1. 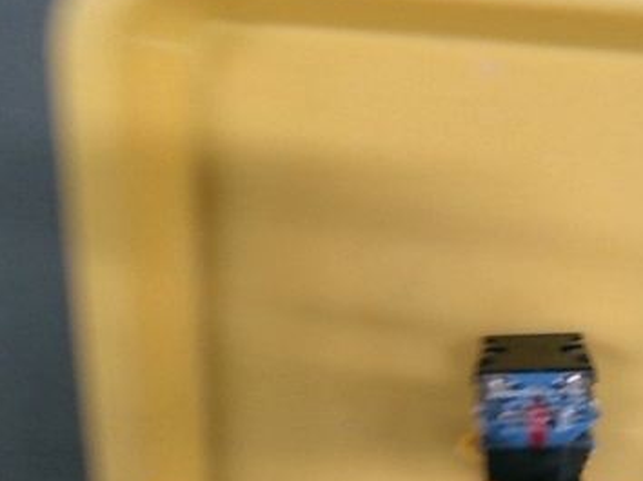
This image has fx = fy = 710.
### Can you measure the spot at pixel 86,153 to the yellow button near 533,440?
Best guess: 0.150 m.

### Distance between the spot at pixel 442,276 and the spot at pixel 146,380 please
Best guess: 0.099 m.

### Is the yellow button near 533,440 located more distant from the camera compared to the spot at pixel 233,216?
Nope

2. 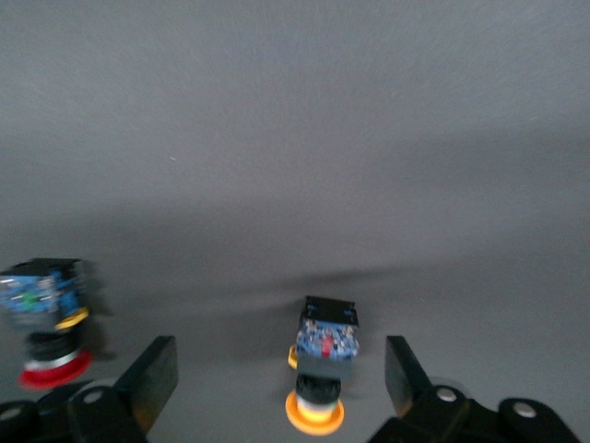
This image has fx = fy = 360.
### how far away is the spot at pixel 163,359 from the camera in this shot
Maybe 0.138 m.

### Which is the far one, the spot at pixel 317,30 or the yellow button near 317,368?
That's the yellow button near 317,368.

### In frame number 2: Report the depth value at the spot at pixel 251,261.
The depth is 0.228 m.

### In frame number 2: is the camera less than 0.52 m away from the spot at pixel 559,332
Yep

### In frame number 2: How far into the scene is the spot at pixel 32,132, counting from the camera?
Looks like 0.211 m.

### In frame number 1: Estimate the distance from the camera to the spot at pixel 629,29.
That's 0.179 m.

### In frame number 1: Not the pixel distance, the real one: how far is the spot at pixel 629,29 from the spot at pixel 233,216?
The distance is about 0.131 m.

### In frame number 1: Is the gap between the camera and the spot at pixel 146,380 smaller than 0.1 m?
Nope

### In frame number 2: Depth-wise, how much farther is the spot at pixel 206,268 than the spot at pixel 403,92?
The spot at pixel 206,268 sits 0.038 m further back.

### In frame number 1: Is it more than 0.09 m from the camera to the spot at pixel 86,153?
Yep

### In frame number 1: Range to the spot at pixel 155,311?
The camera is 0.229 m from the spot at pixel 155,311.

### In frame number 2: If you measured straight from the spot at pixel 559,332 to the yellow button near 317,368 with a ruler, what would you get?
It comes to 0.159 m.

